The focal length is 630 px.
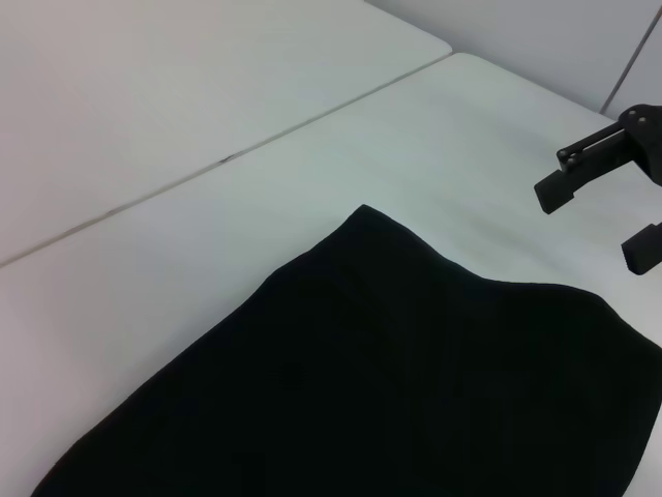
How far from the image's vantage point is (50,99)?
476 millimetres

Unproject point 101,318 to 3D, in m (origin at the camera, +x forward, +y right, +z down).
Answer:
(0.336, -0.118, 0.035)

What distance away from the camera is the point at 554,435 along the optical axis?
33.8 cm

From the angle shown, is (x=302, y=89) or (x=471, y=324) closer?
(x=471, y=324)

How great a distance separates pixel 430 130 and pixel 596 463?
36.1cm

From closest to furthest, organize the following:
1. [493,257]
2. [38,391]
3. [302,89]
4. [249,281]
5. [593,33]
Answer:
[38,391]
[249,281]
[493,257]
[302,89]
[593,33]

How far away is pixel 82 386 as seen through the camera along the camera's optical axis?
303 mm

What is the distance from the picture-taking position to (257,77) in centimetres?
59.6

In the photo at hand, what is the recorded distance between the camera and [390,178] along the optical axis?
0.522 metres

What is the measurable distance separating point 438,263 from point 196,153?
199mm

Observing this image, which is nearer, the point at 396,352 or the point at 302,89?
the point at 396,352

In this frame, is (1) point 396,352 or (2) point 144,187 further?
(2) point 144,187

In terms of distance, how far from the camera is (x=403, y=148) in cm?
56.7

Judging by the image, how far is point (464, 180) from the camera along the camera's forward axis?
552 mm

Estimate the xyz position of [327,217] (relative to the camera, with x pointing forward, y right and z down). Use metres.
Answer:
(0.457, 0.002, -0.025)

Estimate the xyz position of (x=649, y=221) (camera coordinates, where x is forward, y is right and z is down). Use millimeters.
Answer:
(581, 297, -28)

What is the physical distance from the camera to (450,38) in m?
0.817

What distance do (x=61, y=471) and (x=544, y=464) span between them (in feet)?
0.752

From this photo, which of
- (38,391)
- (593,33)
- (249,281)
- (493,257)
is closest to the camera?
(38,391)

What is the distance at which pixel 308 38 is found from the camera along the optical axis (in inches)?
27.35

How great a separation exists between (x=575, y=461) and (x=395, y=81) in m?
0.457

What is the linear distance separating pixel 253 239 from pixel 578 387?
0.715ft

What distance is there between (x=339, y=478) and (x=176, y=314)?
0.420 feet
